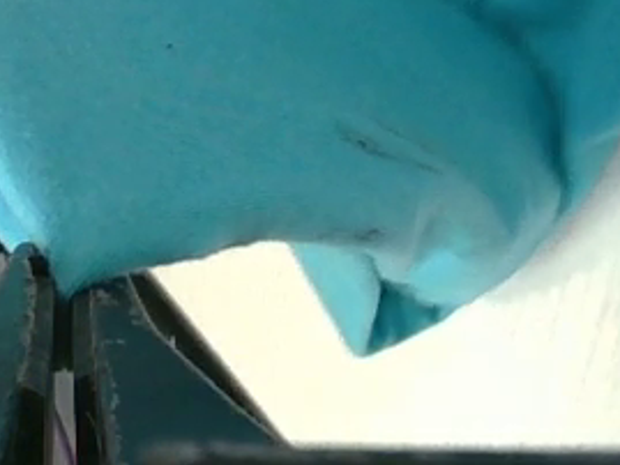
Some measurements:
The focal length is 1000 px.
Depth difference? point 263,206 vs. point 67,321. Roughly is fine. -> Point 263,206 is farther by 0.06 m.
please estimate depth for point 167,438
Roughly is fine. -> Depth: 0.08 m.
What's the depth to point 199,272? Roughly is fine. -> 0.43 m.
